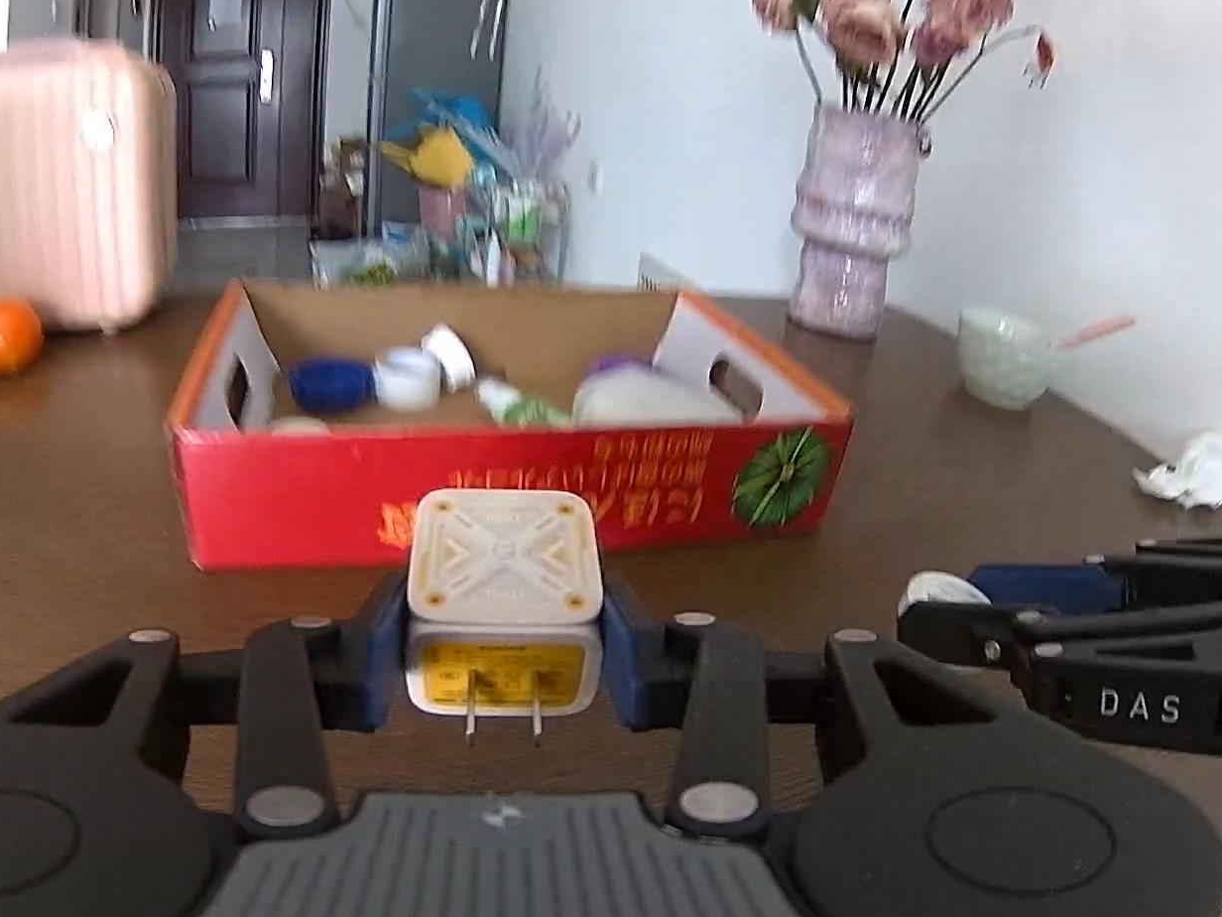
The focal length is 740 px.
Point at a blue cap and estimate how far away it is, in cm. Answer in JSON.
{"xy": [327, 382], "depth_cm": 46.3}
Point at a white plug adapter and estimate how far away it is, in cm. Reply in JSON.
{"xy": [503, 574], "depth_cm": 13.6}
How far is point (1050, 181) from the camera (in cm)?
62.0
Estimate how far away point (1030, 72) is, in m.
0.544
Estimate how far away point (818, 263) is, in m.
0.721
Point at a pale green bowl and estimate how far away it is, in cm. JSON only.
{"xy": [1004, 357], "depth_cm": 55.8}
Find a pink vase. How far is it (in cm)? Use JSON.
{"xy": [853, 221], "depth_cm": 67.2}
